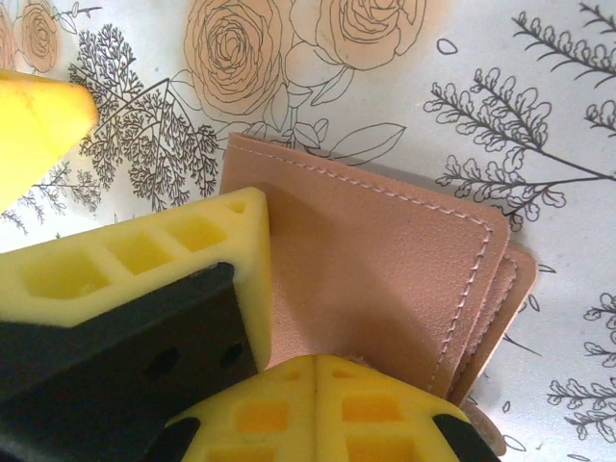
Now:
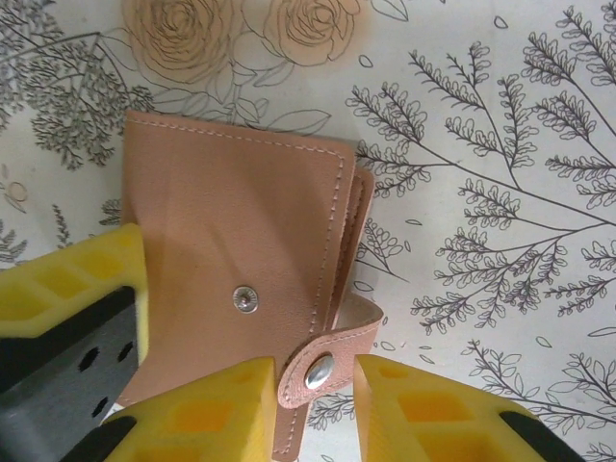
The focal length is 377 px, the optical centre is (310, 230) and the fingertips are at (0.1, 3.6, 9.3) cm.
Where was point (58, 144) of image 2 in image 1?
[148, 191]
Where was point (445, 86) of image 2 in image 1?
[580, 56]
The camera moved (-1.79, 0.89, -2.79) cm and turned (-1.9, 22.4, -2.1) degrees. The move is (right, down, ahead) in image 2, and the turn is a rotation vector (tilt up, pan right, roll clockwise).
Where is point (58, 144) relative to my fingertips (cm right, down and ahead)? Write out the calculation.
Same point in image 1: (148, 191)
Lens distortion: small
Without the rotation = (148, 191) rotated by (1.9, -22.4, 2.1) degrees = (-75, 153)
Shift in x = -75 - 58 = -133 px
Pixels from centre = -75 - 310 = -385 px
Depth = (focal length * move right - pixels from centre * move ahead) / shift = (377 * (-1.79) - (-385) * (-2.79)) / (-133) = (-674.83 - 1074.15) / (-133) = -1748.98 / (-133) = 13.2 cm
Right of the camera = (x - centre x) * depth / focal length = (58 - 310) * 13.2 / 377 = -8.8 cm
Down from the camera = (y - centre y) * depth / focal length = (144 - 230) * 13.2 / 377 = -3.0 cm
From the fingertips = (right, down, depth) - fingertips = (-8.8, -3.0, 13.2) - (0.1, 3.6, 9.3) = (-8.9, -6.6, 3.9) cm
Between the fingers? no
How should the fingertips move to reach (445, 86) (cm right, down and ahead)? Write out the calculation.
Same point in image 1: (580, 56)
Lens distortion: small
Without the rotation = (580, 56) rotated by (1.9, -22.4, 2.1) degrees = (406, 78)
Shift in x = 406 - 445 = -39 px
Pixels from centre = 406 - 310 = 96 px
Depth = (focal length * move right - pixels from centre * move ahead) / shift = (377 * (-1.79) - 96 * (-2.79)) / (-39) = (-674.83 - (-267.84)) / (-39) = -406.99 / (-39) = 10.4 cm
Right of the camera = (x - centre x) * depth / focal length = (445 - 310) * 10.4 / 377 = 3.7 cm
Down from the camera = (y - centre y) * depth / focal length = (86 - 230) * 10.4 / 377 = -4.0 cm
From the fingertips = (right, down, depth) - fingertips = (3.7, -4.0, 10.4) - (0.1, 3.6, 9.3) = (3.6, -7.6, 1.1) cm
Between the fingers? no
